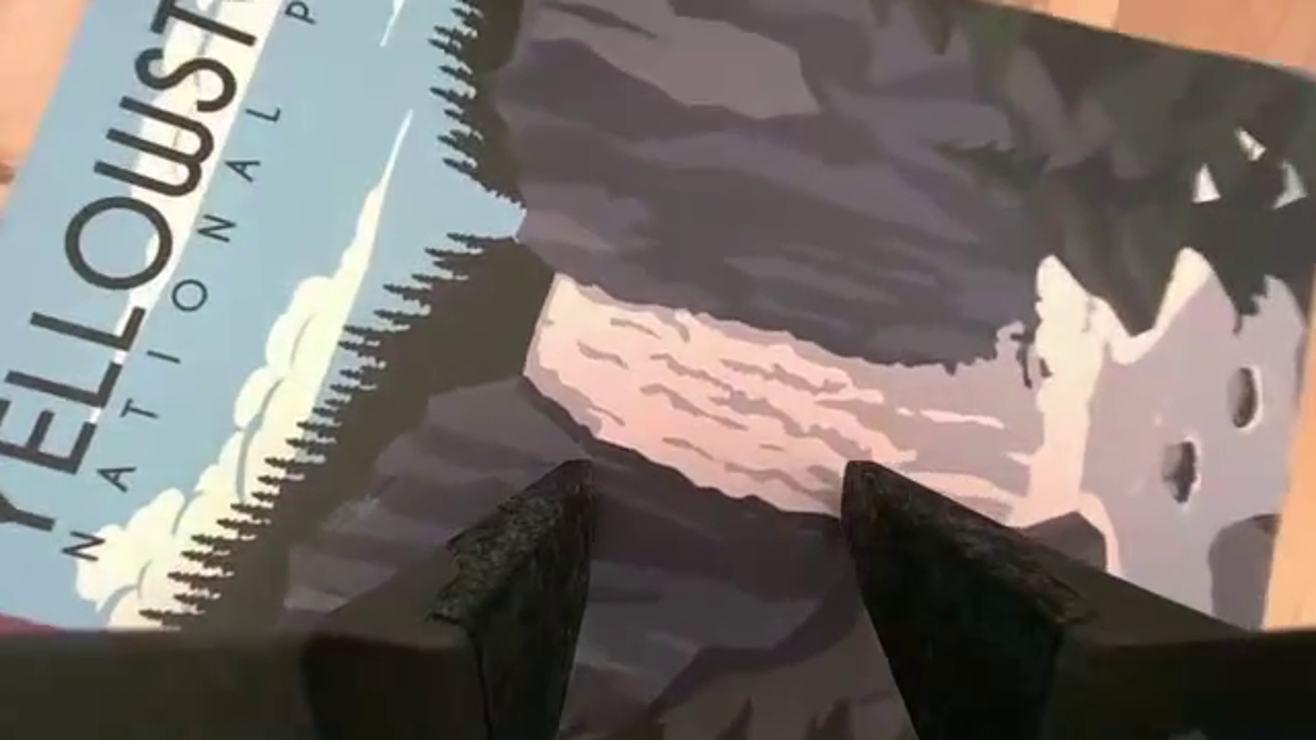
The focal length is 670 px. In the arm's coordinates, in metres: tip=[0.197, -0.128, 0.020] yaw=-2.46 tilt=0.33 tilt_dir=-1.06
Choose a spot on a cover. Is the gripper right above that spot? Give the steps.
Cover: at (436, 245)
Where the gripper would land: (721, 487)
Offset right in the image ≈ -0.048 m
Offset up in the image ≈ 0.042 m
Image right, in the arm's axes = (cos(yaw), sin(yaw)) = (cos(-2.46), sin(-2.46)) = (-0.777, -0.630)
Image up, in the arm's axes = (-sin(yaw), cos(yaw)) = (0.630, -0.777)
Move = offset right * image right + offset up * image up = -0.048 * (-0.777, -0.630) + 0.042 * (0.630, -0.777) = (0.064, -0.002) m
Goal = tip + move = (0.197, -0.128) + (0.064, -0.002) = (0.261, -0.130) m
Length of the move = sqrt(0.064^2 + (-0.002)^2) = 0.064 m
Lined up (within 0.02 m)? 0.064 >= 0.02, so no
